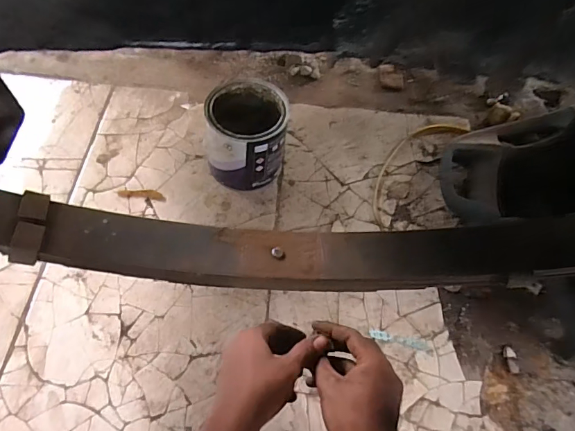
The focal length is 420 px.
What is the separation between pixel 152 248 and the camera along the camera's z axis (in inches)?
17.99

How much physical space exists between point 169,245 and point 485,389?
55.1cm

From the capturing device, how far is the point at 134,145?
0.84 m

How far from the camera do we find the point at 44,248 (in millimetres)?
411

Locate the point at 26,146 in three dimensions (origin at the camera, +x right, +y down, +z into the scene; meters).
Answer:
(-0.507, -0.134, 0.783)

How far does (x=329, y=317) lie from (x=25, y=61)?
838 millimetres

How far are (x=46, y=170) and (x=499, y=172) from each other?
839 mm

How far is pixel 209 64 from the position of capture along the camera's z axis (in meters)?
0.96

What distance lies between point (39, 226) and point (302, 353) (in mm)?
295

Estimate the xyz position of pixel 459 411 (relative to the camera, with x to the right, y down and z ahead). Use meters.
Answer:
(0.260, 0.298, 0.670)

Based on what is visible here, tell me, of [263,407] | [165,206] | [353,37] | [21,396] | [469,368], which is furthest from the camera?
[165,206]

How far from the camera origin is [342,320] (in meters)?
0.72

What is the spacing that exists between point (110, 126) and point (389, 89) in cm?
60.5

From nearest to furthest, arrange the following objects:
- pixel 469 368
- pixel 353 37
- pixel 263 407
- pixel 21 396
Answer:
pixel 353 37
pixel 263 407
pixel 21 396
pixel 469 368

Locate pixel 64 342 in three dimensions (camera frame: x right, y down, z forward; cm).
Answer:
(-35.5, 20.2, 64.6)

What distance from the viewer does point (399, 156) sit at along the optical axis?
87.7cm

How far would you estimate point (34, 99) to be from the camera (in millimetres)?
836

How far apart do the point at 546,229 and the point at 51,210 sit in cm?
54.8

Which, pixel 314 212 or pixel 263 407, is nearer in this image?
pixel 263 407

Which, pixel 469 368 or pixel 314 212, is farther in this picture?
pixel 314 212

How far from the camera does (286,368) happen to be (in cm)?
38.7

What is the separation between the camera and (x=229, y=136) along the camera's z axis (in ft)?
2.27

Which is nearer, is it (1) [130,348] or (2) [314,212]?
(1) [130,348]
